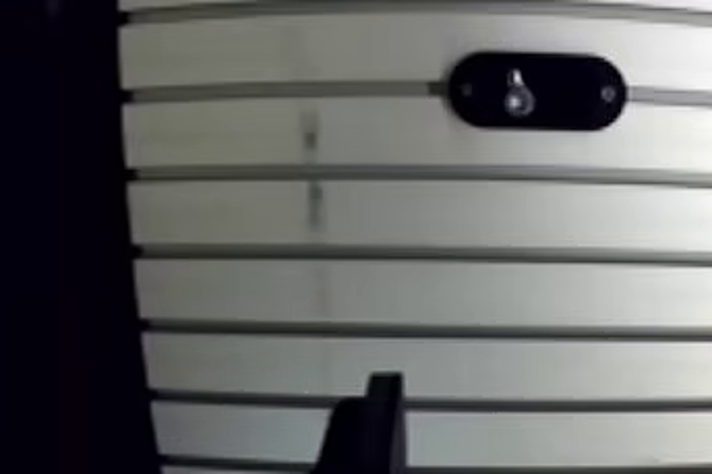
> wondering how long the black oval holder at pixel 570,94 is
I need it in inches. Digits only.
4
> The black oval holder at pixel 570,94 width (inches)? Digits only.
2
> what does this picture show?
a pale, slotted metal-looking surface with a black rounded piece holding a small shiny metal part near the top right, and a dark gripper finger poking in at the bottom.
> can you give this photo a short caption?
black oval piece on a slotted surface
